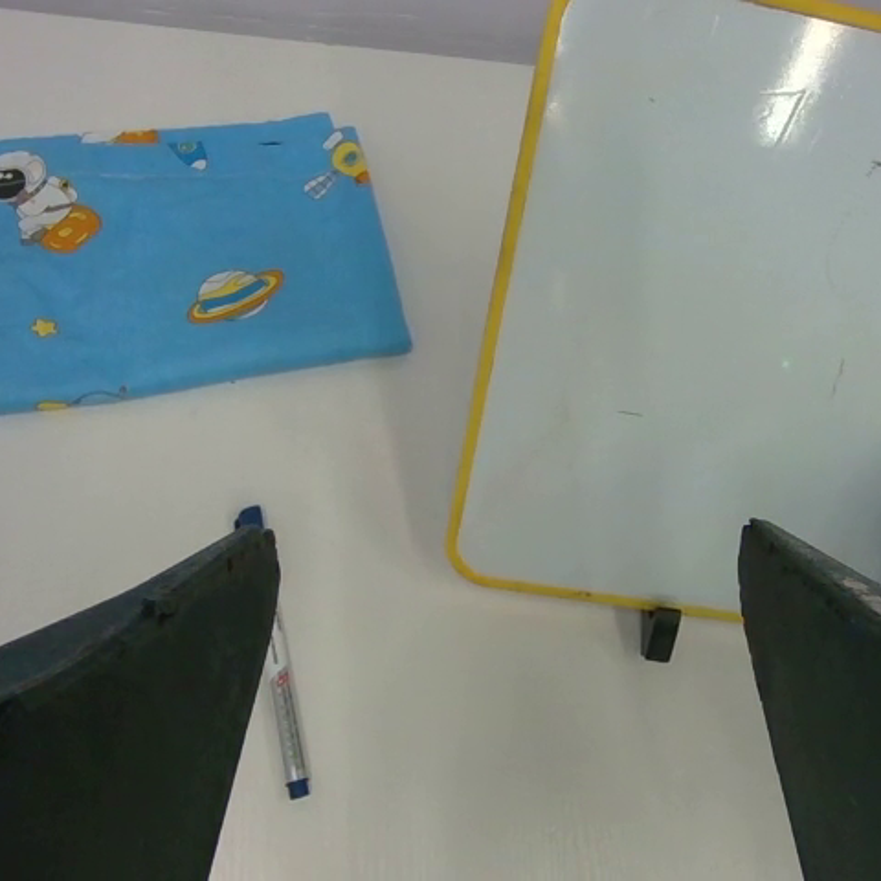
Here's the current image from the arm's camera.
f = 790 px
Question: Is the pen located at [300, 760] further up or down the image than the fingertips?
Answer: down

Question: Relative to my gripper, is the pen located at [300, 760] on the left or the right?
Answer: left

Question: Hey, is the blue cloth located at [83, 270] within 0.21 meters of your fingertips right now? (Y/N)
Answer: N

